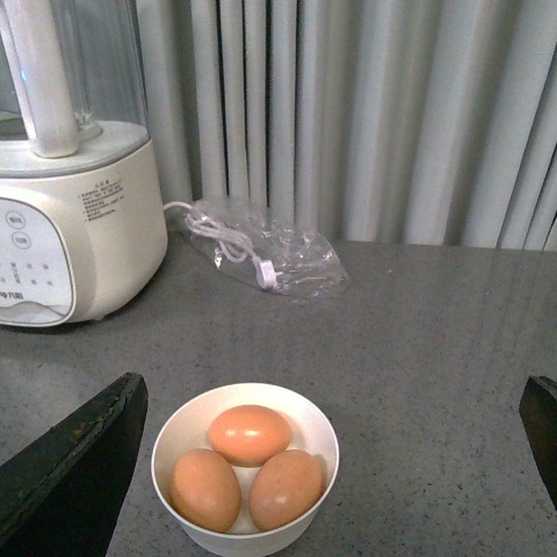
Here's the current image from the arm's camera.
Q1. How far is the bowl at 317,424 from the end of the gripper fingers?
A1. approx. 23.4 cm

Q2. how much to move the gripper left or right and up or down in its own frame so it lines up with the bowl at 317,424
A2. right: 1.1 cm, down: 17.5 cm

